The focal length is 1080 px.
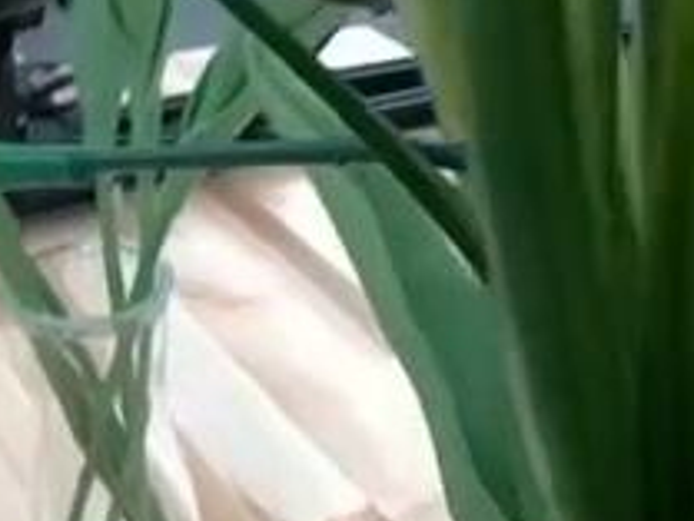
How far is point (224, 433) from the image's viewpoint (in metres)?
0.493

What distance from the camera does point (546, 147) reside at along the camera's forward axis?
72mm

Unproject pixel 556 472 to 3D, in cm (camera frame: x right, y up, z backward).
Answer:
(1.5, -1.6, -7.7)

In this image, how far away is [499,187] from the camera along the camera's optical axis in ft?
0.241

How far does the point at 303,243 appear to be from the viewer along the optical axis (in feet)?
2.106

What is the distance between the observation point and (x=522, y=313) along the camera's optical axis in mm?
75

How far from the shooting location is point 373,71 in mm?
813

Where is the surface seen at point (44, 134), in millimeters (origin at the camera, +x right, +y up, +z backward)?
(-156, 65, -626)

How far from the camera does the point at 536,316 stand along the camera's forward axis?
0.074 metres

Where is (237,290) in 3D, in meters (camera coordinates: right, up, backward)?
(-0.055, -0.017, -0.597)

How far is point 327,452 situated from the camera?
1.581ft

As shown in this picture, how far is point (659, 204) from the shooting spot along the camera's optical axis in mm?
76
